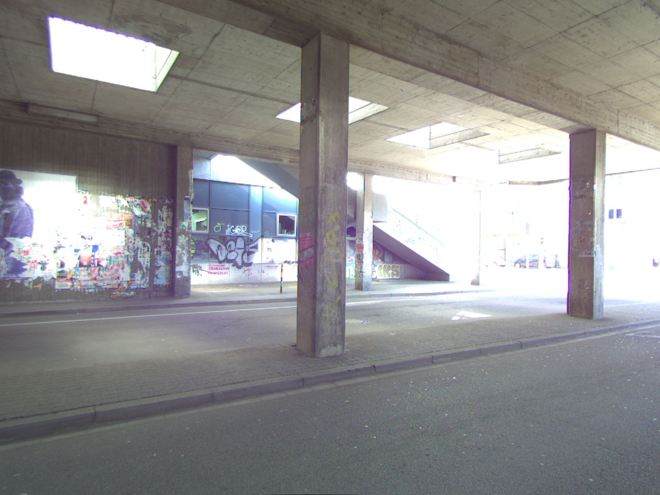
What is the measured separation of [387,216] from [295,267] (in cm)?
1392

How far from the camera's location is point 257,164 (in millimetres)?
15347

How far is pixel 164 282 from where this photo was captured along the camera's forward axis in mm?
12069

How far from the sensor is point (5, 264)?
9.94 meters

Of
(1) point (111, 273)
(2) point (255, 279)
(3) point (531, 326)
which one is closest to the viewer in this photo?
(3) point (531, 326)

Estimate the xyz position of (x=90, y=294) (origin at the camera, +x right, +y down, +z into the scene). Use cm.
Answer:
(-663, 126, 1103)

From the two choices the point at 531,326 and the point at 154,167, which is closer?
the point at 531,326

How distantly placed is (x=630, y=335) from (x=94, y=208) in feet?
41.7

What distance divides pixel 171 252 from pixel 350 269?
9989 mm

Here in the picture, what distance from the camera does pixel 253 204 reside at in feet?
56.8

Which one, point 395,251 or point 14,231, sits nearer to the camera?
point 14,231

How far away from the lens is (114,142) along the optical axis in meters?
11.3

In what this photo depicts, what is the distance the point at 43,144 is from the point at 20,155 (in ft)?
1.95

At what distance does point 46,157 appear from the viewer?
10451mm

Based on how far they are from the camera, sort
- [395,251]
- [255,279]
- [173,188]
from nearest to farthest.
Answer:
[173,188] → [255,279] → [395,251]

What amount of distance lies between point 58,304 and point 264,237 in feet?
28.8

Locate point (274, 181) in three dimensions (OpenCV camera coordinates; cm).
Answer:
(-224, -252, 1620)

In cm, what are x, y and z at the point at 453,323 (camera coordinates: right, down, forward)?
(232, 137, 772)

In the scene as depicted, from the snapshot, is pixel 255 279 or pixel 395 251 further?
pixel 395 251

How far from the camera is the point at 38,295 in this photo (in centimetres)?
1030

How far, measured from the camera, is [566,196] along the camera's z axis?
31.9 ft

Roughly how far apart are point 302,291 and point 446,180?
14.9 metres

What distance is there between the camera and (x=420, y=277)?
21.1 m
